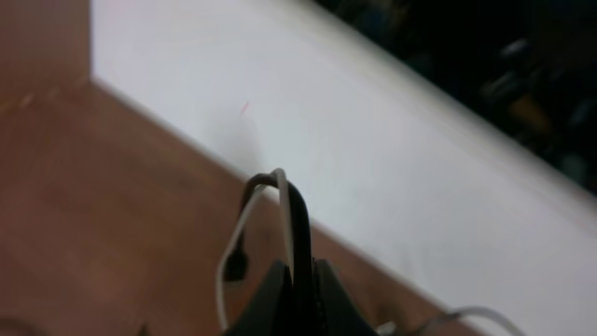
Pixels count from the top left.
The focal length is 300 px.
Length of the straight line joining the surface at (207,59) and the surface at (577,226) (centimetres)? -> About 69.6 cm apart.
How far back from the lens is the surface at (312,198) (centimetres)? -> 65.7 cm or so.
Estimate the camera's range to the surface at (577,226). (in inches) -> It's roughly 19.5 in from the lens.
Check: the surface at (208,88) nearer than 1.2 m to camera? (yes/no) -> Yes.
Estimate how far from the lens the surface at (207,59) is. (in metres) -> It's roughly 0.552 m from the lens.
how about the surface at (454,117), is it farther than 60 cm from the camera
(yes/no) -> No.
